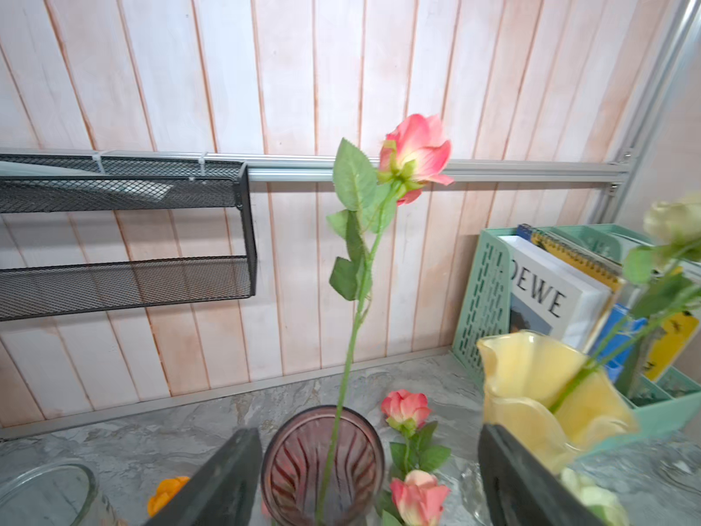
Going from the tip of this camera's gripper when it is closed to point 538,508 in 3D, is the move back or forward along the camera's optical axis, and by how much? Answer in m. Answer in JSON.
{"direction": "back", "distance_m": 0.034}

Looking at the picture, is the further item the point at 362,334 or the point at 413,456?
the point at 362,334

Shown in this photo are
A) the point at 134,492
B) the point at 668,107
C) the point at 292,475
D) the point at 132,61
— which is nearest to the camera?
the point at 292,475

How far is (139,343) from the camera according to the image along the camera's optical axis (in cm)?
51.1

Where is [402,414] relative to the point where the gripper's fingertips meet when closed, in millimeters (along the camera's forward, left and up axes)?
(363, -77, -172)

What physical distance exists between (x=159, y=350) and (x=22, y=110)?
0.345m

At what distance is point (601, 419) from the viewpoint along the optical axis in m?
0.242

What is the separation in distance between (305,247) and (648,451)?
0.648 m

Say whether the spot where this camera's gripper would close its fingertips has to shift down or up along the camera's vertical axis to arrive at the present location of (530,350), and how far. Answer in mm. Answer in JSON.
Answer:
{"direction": "down", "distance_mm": 49}

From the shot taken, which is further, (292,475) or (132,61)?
(132,61)

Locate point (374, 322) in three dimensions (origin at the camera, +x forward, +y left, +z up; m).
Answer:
(0.611, -0.052, -0.118)

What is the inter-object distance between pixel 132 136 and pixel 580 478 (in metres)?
0.712

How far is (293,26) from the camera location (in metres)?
0.386

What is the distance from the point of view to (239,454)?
0.269 feet

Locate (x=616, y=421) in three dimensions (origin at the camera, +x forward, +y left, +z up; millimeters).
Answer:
(244, -237, -132)

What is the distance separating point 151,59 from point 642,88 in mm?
799

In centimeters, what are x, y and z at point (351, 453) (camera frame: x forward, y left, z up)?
(25.9, -0.2, -15.8)

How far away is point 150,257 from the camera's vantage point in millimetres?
462

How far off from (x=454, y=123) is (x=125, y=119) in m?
0.462

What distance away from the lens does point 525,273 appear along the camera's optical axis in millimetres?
427

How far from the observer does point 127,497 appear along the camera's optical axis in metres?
0.401

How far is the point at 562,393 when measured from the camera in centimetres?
32.2

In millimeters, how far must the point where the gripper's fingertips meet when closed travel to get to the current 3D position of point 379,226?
193

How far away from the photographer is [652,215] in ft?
1.021

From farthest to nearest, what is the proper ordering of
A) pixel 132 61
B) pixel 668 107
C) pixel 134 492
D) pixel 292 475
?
pixel 668 107, pixel 134 492, pixel 132 61, pixel 292 475

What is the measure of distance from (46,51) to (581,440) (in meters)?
0.654
